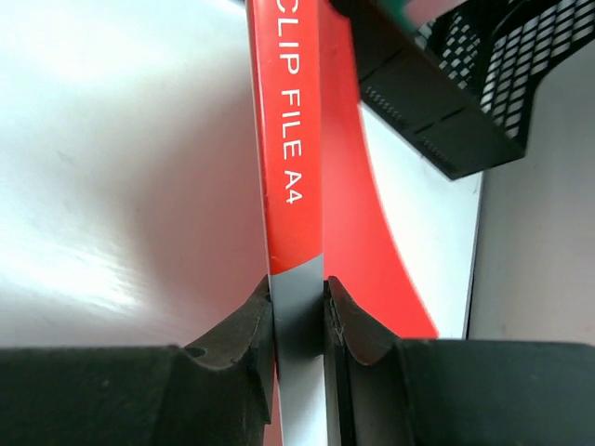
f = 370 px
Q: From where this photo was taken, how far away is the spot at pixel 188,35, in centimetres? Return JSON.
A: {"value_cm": 29.4}
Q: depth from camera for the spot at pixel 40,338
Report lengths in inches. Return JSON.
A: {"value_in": 8.3}
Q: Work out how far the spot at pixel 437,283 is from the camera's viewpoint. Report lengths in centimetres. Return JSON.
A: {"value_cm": 38.0}
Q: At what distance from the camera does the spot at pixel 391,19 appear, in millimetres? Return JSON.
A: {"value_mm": 279}
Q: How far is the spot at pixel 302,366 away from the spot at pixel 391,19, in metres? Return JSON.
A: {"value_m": 0.271}
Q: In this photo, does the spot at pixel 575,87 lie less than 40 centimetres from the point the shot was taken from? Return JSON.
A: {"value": false}
